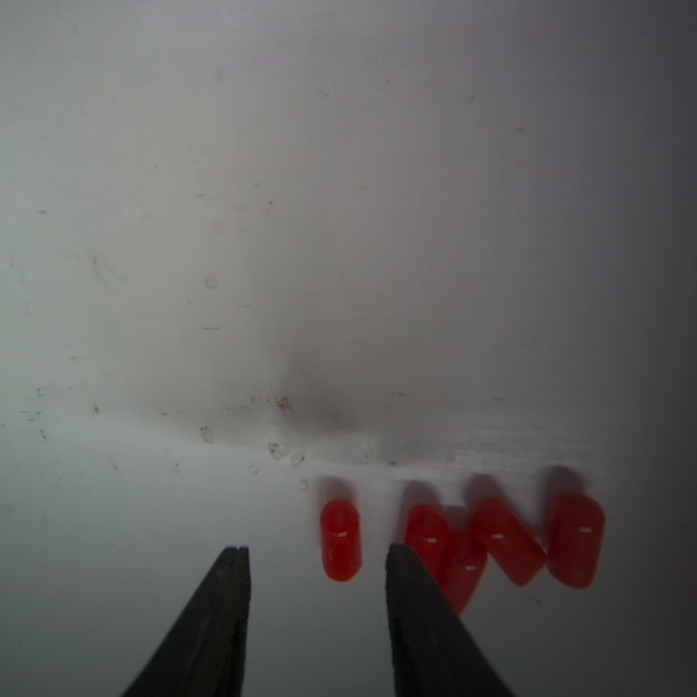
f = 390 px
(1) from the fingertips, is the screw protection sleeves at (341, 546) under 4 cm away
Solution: yes
